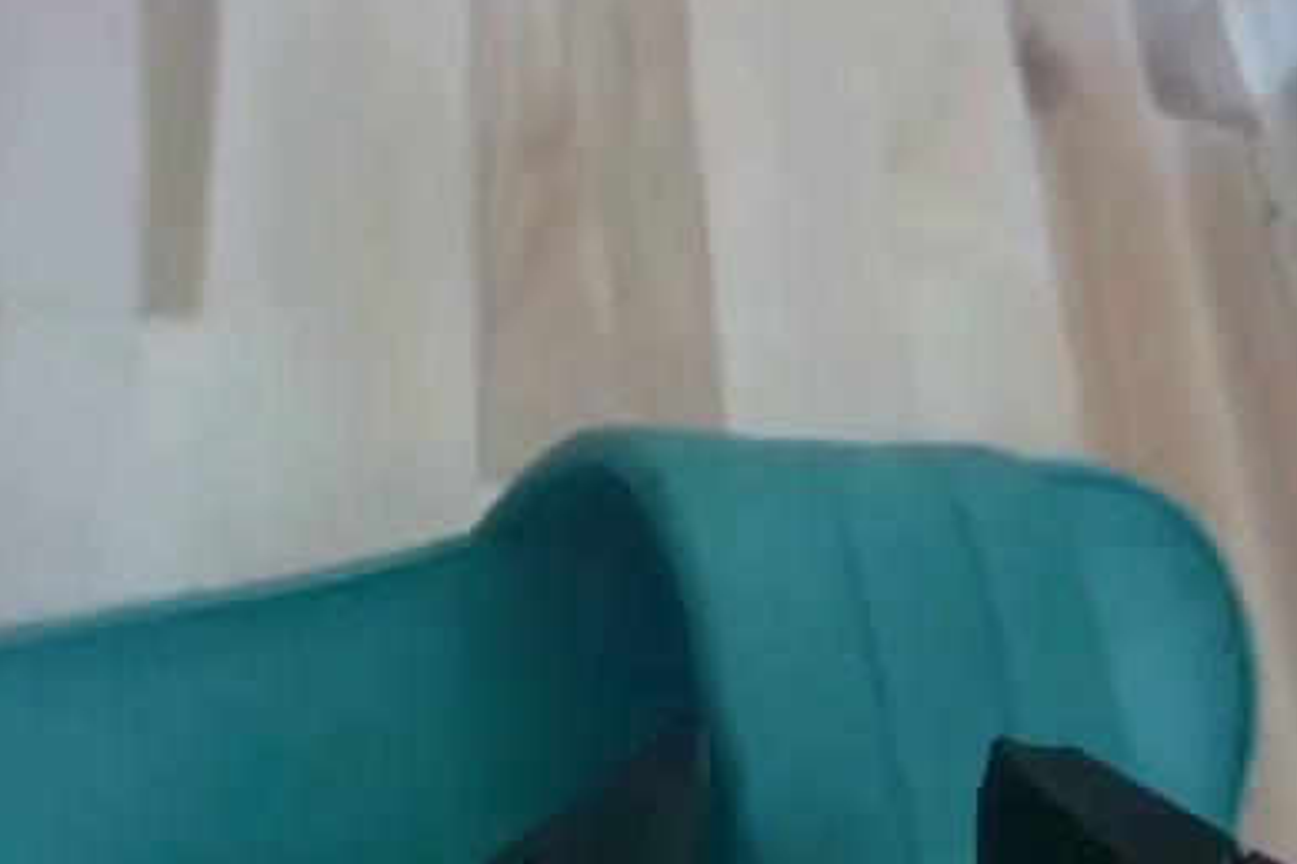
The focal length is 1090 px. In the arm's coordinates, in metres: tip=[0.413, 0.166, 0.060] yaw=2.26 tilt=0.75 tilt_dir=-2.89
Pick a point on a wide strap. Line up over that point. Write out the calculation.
Wide strap: at (888, 632)
Where the gripper would land: (796, 764)
Error right in the image ≈ 0.014 m
Error up in the image ≈ 0.017 m
Image right, in the arm's axes = (cos(yaw), sin(yaw)) = (cos(2.26), sin(2.26)) = (-0.636, 0.772)
Image up, in the arm's axes = (-sin(yaw), cos(yaw)) = (-0.772, -0.636)
Move = error right × image right + error up × image up = 0.014 × (-0.636, 0.772) + 0.017 × (-0.772, -0.636) = (-0.022, 0.000) m
New position = tip + move = (0.413, 0.166) + (-0.022, 0.000) = (0.391, 0.166) m
Length of the move = √((-0.022)² + 0.000²) = 0.022 m
Lined up already (within 0.02 m)? 0.022 ≥ 0.02, so no
